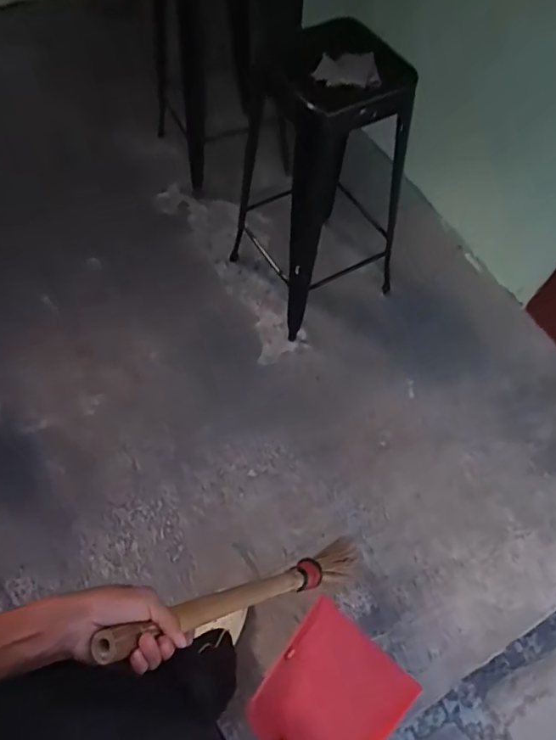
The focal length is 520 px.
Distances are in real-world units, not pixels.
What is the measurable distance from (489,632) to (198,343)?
112.5 centimetres

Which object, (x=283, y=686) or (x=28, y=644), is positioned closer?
(x=28, y=644)

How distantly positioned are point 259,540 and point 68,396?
0.685m

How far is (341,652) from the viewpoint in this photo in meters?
1.059

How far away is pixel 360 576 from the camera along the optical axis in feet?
4.396

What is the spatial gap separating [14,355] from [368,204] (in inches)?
49.01

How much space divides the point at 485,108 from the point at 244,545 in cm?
143.1

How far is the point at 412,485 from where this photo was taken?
1.471 metres

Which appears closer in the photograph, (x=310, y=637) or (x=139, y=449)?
(x=310, y=637)

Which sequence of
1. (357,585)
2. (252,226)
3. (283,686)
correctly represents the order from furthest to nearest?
(252,226)
(357,585)
(283,686)

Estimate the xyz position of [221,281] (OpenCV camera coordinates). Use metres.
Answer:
(-0.191, -0.298, 1.782)

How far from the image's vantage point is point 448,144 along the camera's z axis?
168.1cm

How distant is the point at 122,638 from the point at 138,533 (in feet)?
3.336

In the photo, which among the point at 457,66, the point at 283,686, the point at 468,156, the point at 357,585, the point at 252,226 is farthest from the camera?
the point at 252,226

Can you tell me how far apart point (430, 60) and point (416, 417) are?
0.987 m

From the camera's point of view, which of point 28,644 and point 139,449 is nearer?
point 28,644

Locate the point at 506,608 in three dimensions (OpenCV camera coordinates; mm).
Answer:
(590, 616, 1315)

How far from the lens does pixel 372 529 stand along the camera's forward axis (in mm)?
1404

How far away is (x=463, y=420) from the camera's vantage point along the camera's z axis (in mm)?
1562

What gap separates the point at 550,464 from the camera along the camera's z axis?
1508 mm

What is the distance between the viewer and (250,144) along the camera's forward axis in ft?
4.600

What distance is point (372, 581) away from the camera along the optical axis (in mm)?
1333

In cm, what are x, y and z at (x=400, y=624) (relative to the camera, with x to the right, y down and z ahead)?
(30.7, 63.9, 127.9)
